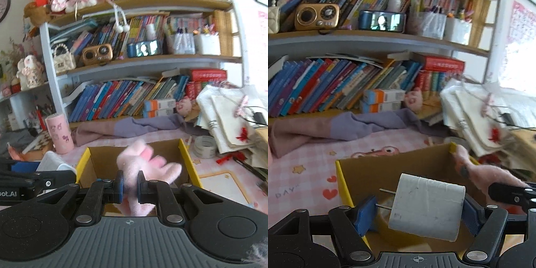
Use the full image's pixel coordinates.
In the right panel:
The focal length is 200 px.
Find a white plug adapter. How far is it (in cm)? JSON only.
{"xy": [428, 211], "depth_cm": 12.5}
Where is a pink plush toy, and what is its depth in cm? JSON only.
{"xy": [488, 176], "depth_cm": 18.9}
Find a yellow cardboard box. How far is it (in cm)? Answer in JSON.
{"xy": [344, 187], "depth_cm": 24.9}
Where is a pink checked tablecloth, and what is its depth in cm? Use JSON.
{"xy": [272, 192], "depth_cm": 33.9}
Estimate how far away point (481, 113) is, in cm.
64.8
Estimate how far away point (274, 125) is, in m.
0.470
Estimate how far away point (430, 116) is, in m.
0.700
